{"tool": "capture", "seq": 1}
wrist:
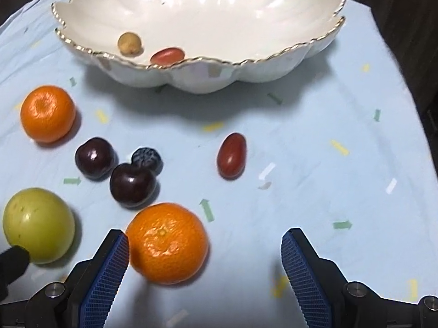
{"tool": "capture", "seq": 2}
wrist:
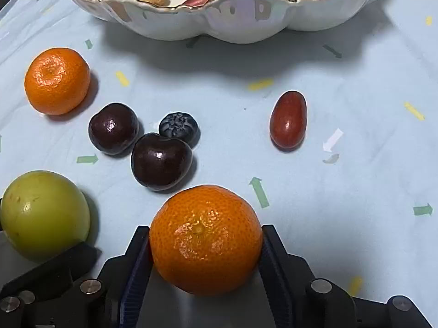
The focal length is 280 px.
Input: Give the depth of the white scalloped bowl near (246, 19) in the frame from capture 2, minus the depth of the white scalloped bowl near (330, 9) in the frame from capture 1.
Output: -9.7 centimeters
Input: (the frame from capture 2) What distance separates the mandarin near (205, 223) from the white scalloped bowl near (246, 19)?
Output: 9.5 centimeters
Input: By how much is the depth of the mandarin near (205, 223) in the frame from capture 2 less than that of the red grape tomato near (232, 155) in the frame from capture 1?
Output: 8.6 centimeters
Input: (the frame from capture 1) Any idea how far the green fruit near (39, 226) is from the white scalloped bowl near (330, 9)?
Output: 28.8 centimeters
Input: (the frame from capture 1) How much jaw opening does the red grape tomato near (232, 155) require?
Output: 1.9 centimeters
